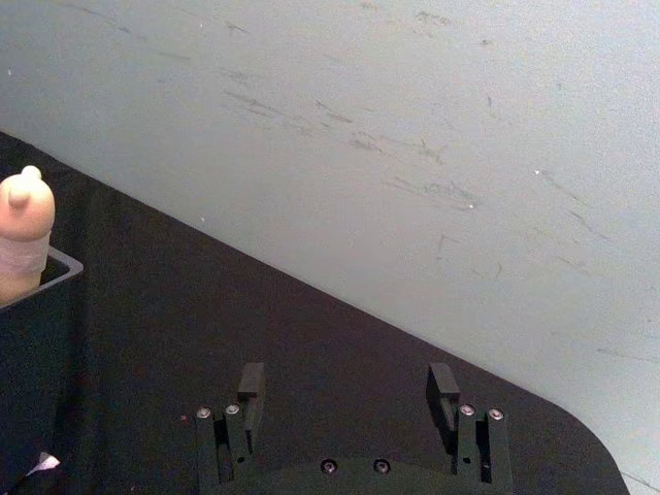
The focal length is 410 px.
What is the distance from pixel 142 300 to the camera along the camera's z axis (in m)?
0.344

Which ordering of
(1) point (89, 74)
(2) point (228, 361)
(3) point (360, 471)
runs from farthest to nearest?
(1) point (89, 74) > (2) point (228, 361) > (3) point (360, 471)

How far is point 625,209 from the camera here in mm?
345

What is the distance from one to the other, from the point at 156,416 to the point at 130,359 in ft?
0.166

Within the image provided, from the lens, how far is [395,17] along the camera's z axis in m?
0.347

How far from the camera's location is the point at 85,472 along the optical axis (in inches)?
8.80

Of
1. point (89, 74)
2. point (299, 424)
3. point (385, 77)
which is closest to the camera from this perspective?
point (299, 424)

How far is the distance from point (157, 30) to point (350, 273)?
32.2 cm

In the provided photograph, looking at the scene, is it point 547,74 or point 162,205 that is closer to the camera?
point 547,74

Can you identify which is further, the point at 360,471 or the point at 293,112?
the point at 293,112

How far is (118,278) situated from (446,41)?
34.9 cm

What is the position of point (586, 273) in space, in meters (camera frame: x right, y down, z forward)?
(0.240, 0.024, 0.373)

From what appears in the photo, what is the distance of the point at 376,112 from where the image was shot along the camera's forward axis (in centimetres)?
37.9

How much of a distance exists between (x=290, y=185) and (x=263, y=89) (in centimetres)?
9.9

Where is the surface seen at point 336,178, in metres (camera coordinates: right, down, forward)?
(0.009, -0.070, 0.413)

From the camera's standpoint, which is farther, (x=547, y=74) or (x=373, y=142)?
(x=373, y=142)

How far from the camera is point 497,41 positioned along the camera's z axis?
331 mm

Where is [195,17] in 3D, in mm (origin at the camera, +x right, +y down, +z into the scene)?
(-130, -228, 397)

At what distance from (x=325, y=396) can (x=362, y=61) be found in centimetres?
29.3

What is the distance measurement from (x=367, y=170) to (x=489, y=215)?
0.123m

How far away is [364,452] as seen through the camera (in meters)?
0.294

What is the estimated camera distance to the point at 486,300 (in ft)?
1.351

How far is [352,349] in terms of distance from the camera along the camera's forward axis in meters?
0.381
